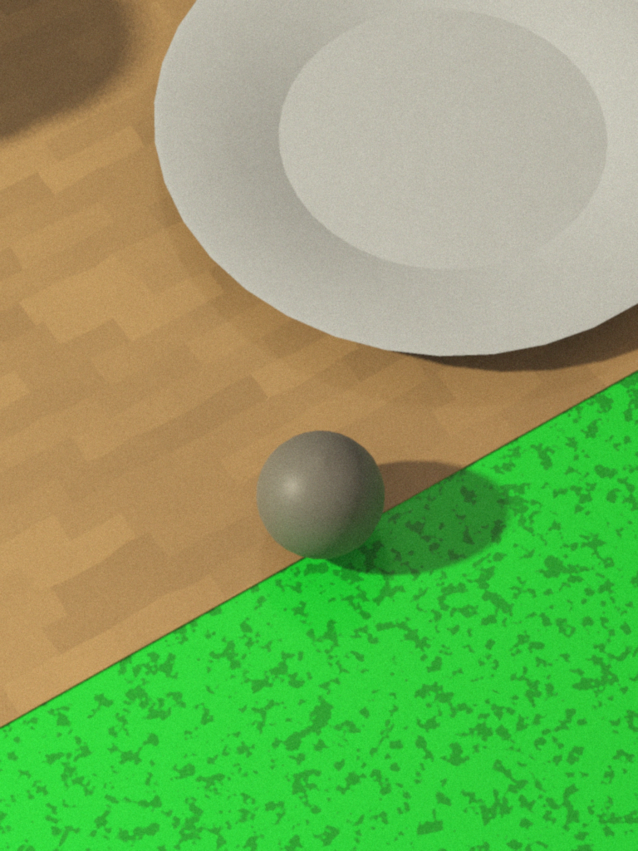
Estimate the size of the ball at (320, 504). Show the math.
Actual span: about 4.2 cm
Edges: (320, 430), (320, 558)
Span in the image = 558 - 430 = 128 px
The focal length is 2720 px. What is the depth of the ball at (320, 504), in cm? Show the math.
Distance = focal length * actual span / span in the image = 2720 * 4.2 / 128 = 89.2 cm
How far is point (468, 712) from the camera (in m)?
0.89
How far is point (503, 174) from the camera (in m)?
1.00
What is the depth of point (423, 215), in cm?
98.7
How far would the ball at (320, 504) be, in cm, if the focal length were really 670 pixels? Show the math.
Distance = focal length * actual span / span in the image = 670 * 4.2 / 128 = 22.0 cm
